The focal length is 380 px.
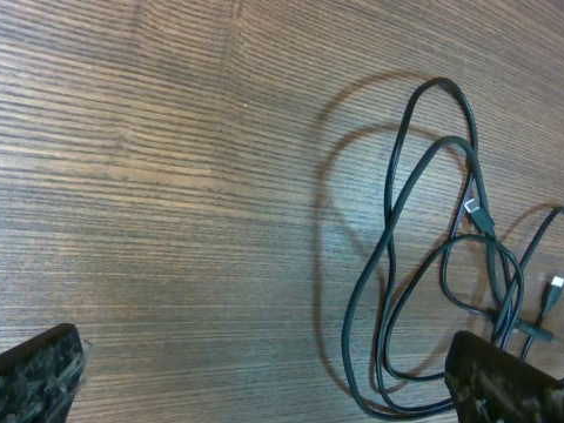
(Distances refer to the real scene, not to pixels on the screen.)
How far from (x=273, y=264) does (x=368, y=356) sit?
0.319 ft

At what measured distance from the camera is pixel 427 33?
20.1 centimetres

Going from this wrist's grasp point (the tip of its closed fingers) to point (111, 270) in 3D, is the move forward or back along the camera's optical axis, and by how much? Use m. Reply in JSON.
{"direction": "forward", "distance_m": 0.064}

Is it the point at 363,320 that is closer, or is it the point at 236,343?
the point at 236,343

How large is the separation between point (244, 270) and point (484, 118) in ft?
0.56

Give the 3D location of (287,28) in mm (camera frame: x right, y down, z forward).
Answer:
(2, -81, 168)

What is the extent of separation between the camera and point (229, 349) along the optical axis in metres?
0.19

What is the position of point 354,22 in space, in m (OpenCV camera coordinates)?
(0.034, -0.090, 0.182)

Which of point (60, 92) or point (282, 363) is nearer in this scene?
point (60, 92)

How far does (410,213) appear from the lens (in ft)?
0.74

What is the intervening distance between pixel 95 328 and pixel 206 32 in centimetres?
13.4

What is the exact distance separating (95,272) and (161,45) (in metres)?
0.10

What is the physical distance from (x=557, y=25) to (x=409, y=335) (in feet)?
0.71

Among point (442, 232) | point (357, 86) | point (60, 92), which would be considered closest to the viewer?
point (60, 92)

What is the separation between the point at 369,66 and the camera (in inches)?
7.51

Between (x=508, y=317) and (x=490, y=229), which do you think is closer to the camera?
(x=490, y=229)

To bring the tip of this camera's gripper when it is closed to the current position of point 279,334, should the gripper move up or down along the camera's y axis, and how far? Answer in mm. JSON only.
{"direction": "down", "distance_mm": 32}

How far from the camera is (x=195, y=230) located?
17.2cm

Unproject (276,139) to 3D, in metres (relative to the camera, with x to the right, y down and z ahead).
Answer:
(-0.003, -0.034, 0.179)

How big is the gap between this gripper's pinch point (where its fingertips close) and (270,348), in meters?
0.12

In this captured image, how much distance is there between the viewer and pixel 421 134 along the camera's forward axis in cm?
21.5

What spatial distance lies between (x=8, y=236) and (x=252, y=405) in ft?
0.48

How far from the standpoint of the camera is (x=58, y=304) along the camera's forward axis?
0.504ft

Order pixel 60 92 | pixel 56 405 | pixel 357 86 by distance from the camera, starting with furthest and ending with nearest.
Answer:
pixel 357 86 → pixel 60 92 → pixel 56 405

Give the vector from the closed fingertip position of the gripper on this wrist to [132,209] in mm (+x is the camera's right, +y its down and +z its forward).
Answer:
(-59, -35, 62)

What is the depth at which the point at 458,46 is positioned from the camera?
212mm

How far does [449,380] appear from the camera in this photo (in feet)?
0.32
